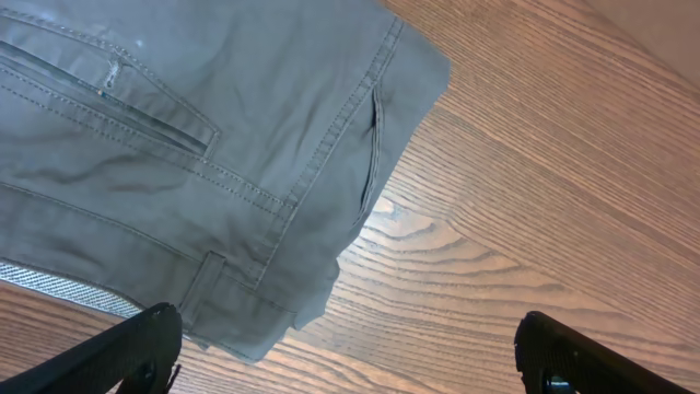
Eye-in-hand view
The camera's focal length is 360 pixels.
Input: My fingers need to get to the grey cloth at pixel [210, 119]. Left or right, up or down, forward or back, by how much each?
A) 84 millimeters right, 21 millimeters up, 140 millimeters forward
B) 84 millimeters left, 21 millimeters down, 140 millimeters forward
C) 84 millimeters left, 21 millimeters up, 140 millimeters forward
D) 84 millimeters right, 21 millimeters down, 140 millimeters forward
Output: C)
